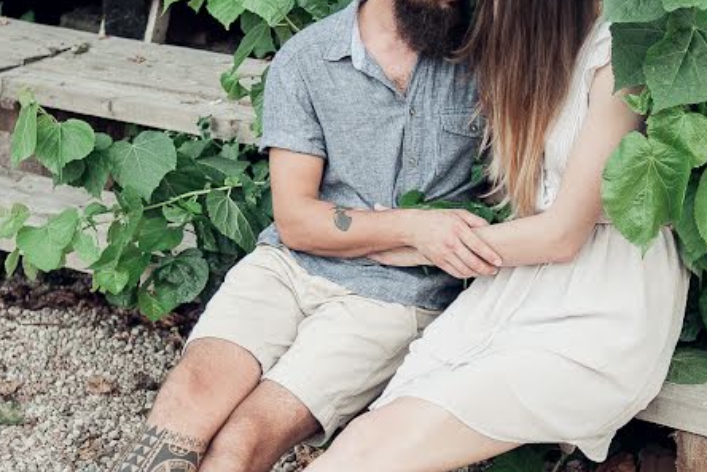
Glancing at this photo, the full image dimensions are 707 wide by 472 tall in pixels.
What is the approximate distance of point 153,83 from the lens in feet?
13.8

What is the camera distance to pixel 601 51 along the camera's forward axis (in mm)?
2663

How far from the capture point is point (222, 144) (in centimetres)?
370

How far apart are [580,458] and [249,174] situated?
42.2 inches

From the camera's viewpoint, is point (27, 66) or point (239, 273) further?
point (27, 66)

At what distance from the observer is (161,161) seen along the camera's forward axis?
3337 mm

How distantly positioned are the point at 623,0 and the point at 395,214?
0.79m

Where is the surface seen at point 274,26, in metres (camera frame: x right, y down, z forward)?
(-0.18, -0.49, 3.41)

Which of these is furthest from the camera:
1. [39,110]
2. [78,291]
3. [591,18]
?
[78,291]

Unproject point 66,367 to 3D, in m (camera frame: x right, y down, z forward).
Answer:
(-0.76, 0.35, 3.89)

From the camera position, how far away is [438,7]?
290cm

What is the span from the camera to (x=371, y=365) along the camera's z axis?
2.96 metres

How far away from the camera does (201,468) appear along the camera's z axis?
2816mm

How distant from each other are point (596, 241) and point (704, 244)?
0.77 feet

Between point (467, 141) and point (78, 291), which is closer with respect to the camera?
point (467, 141)

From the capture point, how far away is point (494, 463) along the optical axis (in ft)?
9.30

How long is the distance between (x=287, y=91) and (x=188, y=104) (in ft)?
3.20

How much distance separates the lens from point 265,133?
119 inches

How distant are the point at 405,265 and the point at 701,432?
0.71 m

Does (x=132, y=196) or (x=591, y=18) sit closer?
(x=591, y=18)

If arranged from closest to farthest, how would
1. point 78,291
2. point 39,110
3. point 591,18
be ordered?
1. point 591,18
2. point 39,110
3. point 78,291

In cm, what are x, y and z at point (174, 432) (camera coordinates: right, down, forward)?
(-35, 38, 282)

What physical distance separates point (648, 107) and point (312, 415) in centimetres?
93
